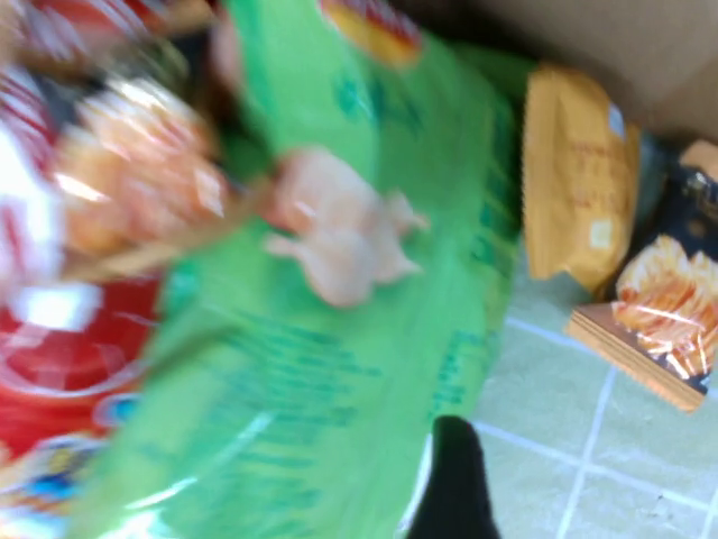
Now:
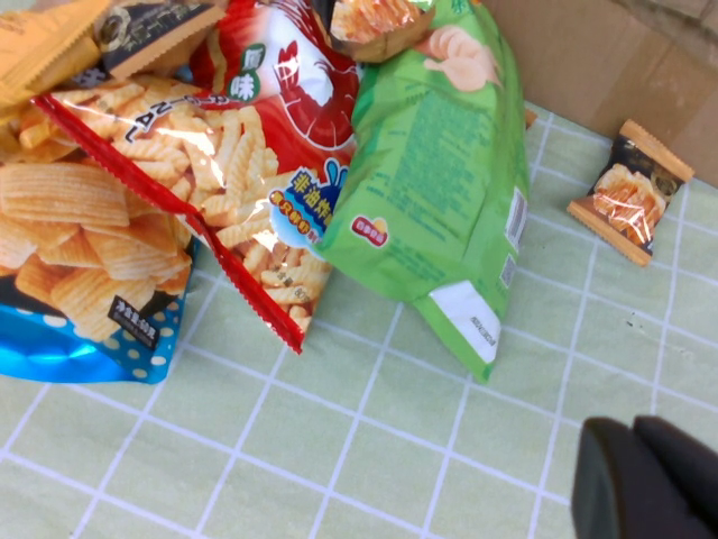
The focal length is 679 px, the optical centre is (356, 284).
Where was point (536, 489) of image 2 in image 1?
out of view
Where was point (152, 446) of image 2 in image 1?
out of view
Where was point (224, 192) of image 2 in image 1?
out of view
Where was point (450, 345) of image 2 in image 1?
out of view
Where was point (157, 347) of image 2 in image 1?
out of view
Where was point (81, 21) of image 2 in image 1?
out of view
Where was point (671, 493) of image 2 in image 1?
on the gripper
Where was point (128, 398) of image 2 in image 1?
out of view
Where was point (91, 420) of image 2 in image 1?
out of view
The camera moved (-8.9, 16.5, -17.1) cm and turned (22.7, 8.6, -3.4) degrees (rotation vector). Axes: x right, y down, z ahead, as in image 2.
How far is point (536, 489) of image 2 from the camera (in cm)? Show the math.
Same point in image 1: out of view, so can't triangulate
Estimated depth ≈ 34.9 cm
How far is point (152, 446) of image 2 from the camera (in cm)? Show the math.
Same point in image 1: out of view, so can't triangulate
Estimated depth ≈ 32.5 cm
